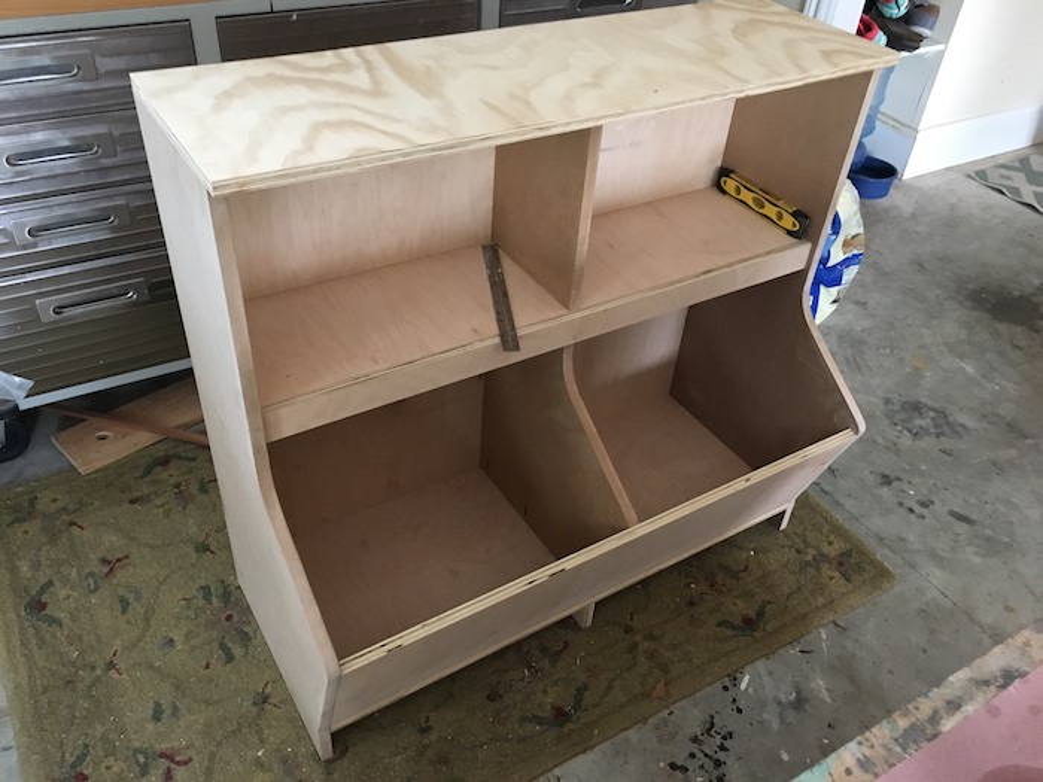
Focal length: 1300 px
Taking the horizontal shelf board at (434, 344) as the reference, how far behind it is the surface at (2, 252) in depth? Answer: ~1.3ft
Which one is farther, camera-wise: the surface at (319, 331) or the surface at (111, 230)? Answer: the surface at (111, 230)
Depth-wise, which is further back, the surface at (620, 163) or the plywood side panel at (242, 434)? Answer: the surface at (620, 163)
From where this photo was taken, how far away is the upper cubby compartment at (403, 271)? Answer: ~6.3ft
